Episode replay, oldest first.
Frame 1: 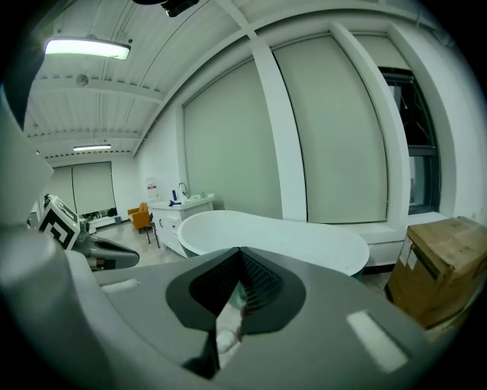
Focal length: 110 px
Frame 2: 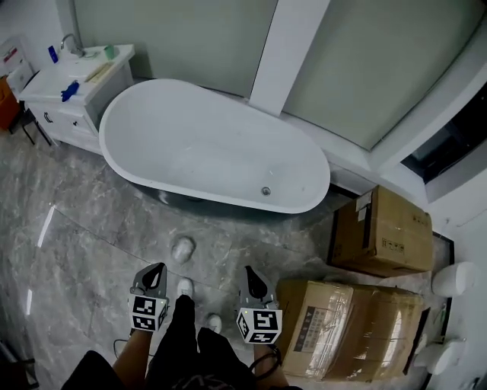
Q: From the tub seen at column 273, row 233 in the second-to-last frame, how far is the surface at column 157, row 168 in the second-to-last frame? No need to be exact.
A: 267 centimetres.
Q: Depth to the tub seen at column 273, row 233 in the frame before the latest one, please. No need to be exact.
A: 95 centimetres.
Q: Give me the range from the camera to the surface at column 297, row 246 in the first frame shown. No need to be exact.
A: 83 centimetres.
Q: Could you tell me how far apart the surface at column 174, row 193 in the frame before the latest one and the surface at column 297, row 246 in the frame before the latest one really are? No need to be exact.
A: 184 centimetres.
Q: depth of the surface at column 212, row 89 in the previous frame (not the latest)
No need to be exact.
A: 130 centimetres.
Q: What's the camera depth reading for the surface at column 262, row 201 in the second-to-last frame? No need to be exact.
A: 120 centimetres.
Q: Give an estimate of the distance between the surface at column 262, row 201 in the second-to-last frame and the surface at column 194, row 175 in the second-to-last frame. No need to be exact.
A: 116 centimetres.
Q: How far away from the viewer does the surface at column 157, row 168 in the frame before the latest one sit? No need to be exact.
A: 220 centimetres.
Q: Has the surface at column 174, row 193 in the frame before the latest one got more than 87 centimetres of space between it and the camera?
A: Yes.
